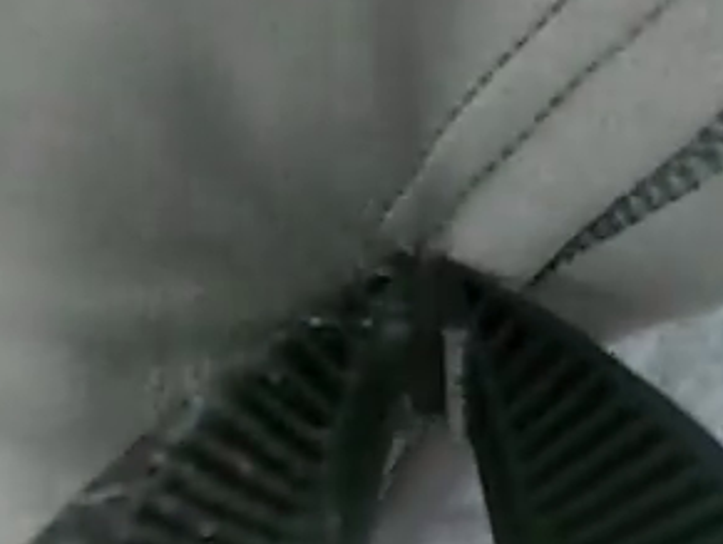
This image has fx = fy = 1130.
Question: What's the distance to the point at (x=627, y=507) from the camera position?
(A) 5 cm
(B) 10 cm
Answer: B

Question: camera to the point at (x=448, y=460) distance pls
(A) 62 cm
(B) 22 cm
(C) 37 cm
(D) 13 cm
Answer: D

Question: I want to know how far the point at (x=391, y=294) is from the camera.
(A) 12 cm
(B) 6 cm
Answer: A

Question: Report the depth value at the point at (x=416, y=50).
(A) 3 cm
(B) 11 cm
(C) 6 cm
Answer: B

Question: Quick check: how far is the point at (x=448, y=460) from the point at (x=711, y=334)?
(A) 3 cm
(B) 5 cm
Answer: A

